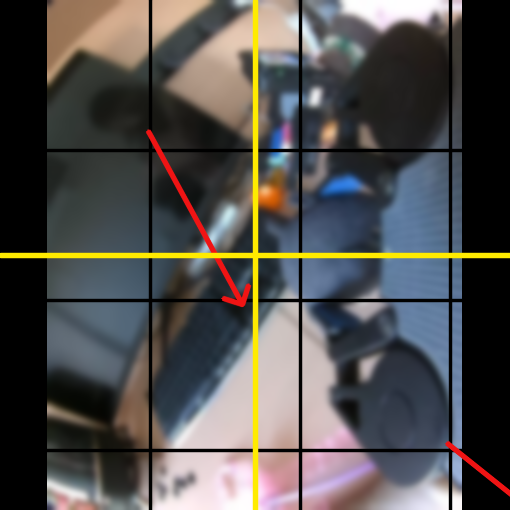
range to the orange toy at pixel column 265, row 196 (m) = 0.399
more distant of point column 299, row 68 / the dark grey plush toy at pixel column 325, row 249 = point column 299, row 68
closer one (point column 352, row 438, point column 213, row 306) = point column 352, row 438
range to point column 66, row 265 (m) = 0.305
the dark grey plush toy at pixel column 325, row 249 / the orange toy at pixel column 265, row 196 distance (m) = 0.304
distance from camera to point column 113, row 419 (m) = 0.369
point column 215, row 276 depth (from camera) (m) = 0.354
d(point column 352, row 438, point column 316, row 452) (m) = 0.040
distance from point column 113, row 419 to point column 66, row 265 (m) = 0.359
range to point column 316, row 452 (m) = 0.168
